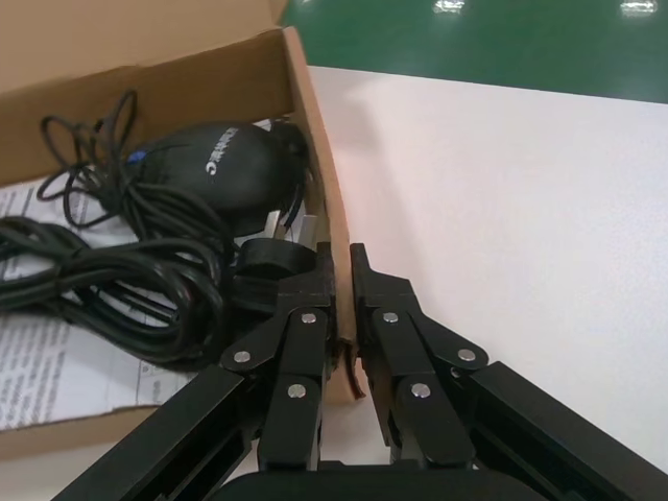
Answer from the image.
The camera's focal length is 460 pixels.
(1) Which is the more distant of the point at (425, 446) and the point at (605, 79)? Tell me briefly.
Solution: The point at (605, 79), I'd say.
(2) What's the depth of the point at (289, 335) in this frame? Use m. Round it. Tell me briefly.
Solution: Maybe 0.11 m.
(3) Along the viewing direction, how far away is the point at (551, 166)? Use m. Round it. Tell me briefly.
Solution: Looks like 0.21 m.
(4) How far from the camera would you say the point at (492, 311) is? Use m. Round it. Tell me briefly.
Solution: Approximately 0.18 m.
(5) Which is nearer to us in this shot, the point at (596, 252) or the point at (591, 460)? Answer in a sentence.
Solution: Pretty sure it's the point at (591, 460).
